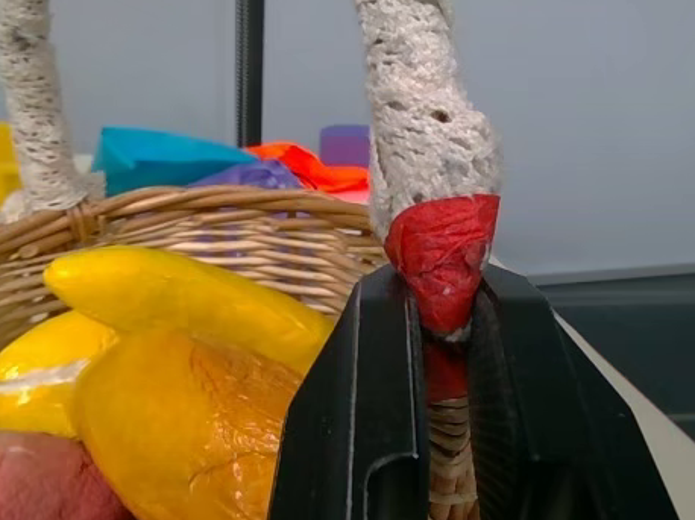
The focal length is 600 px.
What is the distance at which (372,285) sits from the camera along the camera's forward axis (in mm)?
82

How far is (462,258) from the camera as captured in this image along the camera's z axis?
8.1 cm

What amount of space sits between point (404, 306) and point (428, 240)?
11 millimetres

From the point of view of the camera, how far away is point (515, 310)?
0.076 m

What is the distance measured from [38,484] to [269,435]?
71mm

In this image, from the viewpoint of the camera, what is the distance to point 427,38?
8.6 centimetres

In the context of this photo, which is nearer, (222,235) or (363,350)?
(363,350)

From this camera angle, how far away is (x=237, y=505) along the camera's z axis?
127 mm

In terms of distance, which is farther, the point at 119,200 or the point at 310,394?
the point at 119,200

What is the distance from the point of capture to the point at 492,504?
2.72 inches

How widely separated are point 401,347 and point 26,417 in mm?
169

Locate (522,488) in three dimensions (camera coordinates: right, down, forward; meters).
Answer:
(0.018, 0.024, 0.061)

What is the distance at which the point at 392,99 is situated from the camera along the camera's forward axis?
0.086 metres

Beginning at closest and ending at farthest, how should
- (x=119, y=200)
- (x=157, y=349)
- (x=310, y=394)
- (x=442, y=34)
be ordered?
(x=310, y=394) < (x=442, y=34) < (x=157, y=349) < (x=119, y=200)

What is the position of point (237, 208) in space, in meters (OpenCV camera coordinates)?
(-0.047, -0.022, 0.257)

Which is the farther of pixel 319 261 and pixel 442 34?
pixel 319 261

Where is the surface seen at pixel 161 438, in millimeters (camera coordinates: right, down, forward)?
(-42, 41, 139)

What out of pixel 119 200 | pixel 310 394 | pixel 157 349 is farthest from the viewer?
pixel 119 200

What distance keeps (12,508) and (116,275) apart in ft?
0.232

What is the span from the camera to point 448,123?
0.082m

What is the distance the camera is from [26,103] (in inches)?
8.50

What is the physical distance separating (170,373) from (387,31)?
102 mm

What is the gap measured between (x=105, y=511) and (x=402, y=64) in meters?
0.141
